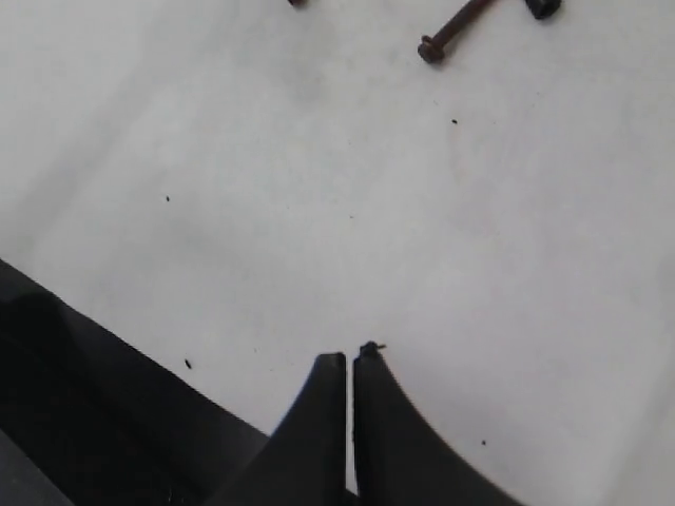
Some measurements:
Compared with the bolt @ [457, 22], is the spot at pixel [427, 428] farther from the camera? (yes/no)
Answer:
No.
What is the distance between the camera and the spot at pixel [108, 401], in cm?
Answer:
About 42.0cm from the camera.
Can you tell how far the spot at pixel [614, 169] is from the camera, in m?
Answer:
Looks like 0.310m.
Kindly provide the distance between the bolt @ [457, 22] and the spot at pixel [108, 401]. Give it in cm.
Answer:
Straight line: 39.0cm.
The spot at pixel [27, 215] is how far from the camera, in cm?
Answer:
The depth is 50.0cm.
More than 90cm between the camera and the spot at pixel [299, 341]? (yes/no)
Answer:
No.
